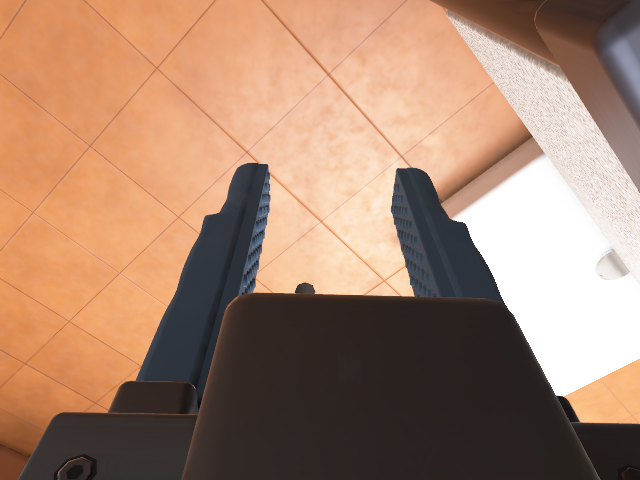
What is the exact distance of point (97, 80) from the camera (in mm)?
1306

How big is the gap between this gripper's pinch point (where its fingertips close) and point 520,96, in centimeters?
93.5

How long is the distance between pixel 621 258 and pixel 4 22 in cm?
185.8

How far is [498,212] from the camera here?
1380 mm

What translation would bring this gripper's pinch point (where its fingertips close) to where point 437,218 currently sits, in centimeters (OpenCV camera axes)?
(2.9, 1.3, -3.6)

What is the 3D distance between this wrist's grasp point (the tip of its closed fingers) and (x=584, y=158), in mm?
796

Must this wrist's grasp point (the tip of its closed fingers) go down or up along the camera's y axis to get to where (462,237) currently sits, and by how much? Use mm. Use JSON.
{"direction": "down", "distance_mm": 18}

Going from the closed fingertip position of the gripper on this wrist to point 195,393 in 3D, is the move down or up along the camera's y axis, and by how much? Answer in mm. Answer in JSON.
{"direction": "down", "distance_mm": 44}

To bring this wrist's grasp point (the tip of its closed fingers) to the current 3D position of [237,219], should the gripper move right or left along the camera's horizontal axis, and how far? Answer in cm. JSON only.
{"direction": "left", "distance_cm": 2.6}

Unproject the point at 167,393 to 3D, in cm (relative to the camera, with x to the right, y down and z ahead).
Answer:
(-2.4, 2.4, 7.5)

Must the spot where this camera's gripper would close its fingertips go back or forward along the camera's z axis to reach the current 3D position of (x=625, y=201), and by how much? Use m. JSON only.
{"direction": "forward", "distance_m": 0.588}

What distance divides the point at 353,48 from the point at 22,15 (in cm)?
86.2

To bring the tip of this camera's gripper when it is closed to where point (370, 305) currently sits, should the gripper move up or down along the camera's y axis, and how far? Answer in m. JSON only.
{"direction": "down", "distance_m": 0.026}

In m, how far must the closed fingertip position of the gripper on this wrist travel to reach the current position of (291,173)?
1.304

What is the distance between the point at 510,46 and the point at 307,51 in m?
0.661

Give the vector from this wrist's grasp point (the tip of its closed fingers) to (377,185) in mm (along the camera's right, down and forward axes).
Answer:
(176, -152, 1309)

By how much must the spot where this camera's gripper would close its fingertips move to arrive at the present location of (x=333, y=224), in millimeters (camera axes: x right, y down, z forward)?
(40, -32, 1384)

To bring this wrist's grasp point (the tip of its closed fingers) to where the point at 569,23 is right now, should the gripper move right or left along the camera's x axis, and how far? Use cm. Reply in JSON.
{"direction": "right", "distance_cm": 5.3}

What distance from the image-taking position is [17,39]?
1.249 m

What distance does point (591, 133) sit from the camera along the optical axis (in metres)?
0.635
